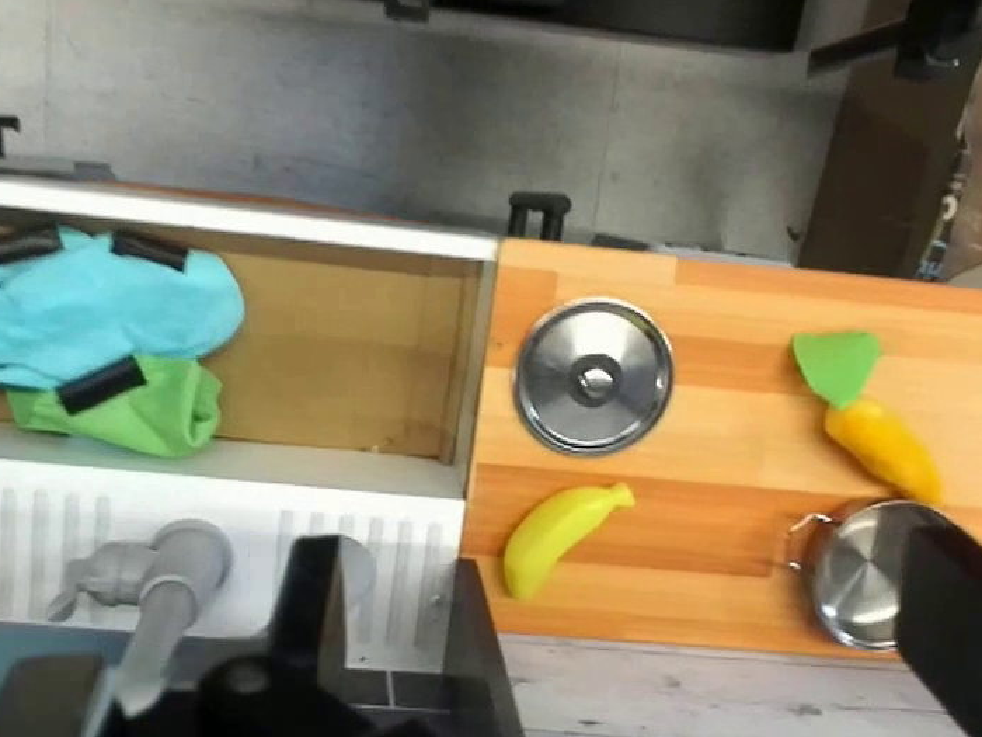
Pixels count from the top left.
- Cropping slivers off the image's lower edge, which object is lost sooner, the yellow banana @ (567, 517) or the metal pot lid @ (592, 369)?
- the yellow banana
- In image coordinates where y increases downward, which object has the bigger y value: the yellow banana or the metal pot lid?
- the yellow banana
